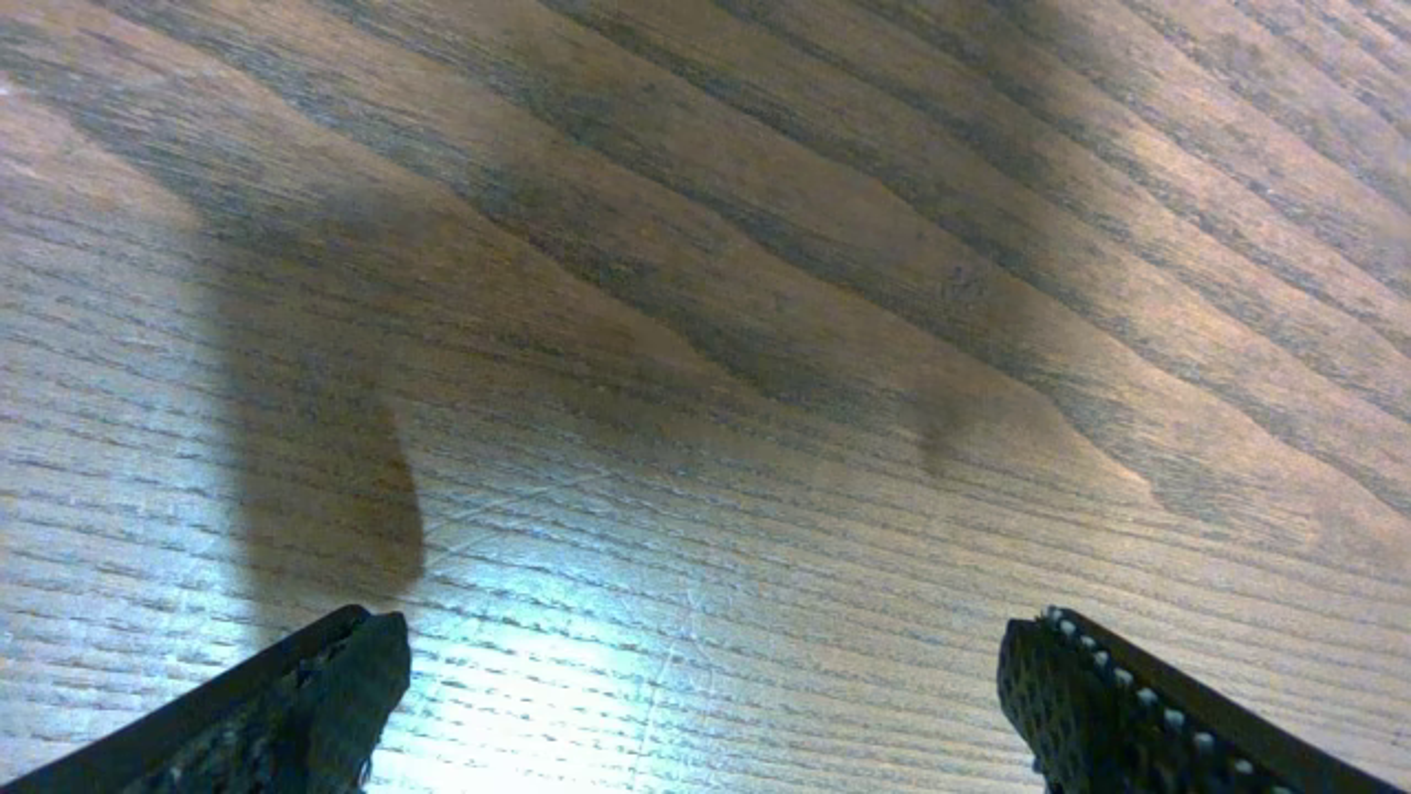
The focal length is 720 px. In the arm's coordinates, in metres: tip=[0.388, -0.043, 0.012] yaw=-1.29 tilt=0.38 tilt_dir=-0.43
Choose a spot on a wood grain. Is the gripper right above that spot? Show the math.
Wood grain: pixel (708, 342)
Going straight down, the gripper lands at: (671, 585)
Error right in the image ≈ 0.006 m
Error up in the image ≈ 0.039 m
Image right, in the arm's axes = (cos(yaw), sin(yaw)) = (cos(-1.29), sin(-1.29)) = (0.277, -0.961)
Image up, in the arm's axes = (-sin(yaw), cos(yaw)) = (0.961, 0.277)
Move = error right × image right + error up × image up = 0.006 × (0.277, -0.961) + 0.039 × (0.961, 0.277) = (0.039, 0.005) m
New position = tip + move = (0.388, -0.043) + (0.039, 0.005) = (0.427, -0.038) m
Length of the move = √(0.039² + 0.005²) = 0.039 m
Lined up (within 0.02 m)? 0.039 ≥ 0.02, so no
